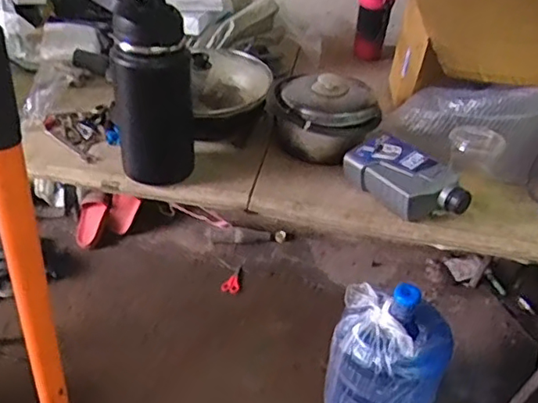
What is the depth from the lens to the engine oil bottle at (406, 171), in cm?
101.9
